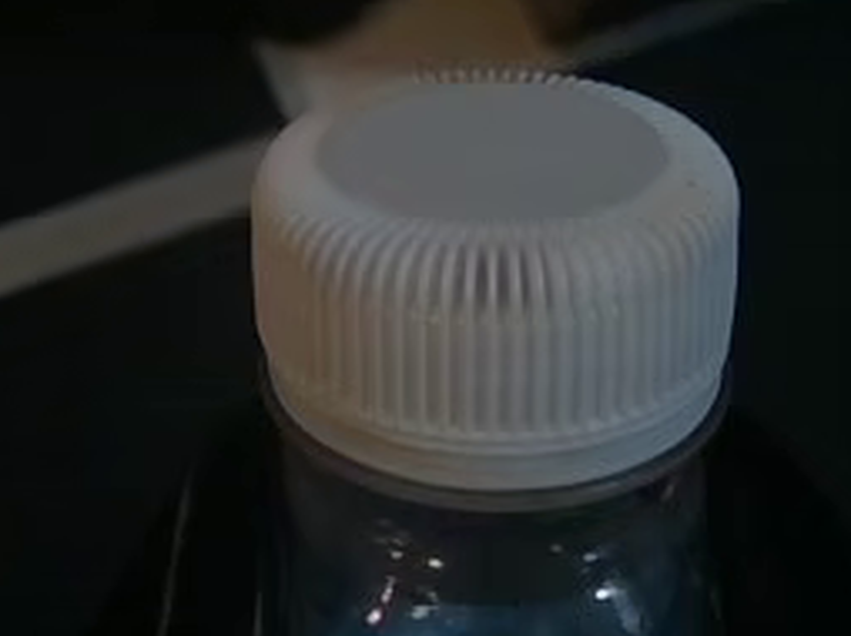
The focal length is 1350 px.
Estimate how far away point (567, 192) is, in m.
0.07
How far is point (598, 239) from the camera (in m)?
0.07
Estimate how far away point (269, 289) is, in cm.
7.8
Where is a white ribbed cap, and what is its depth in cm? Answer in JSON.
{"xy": [497, 256], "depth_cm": 7.0}
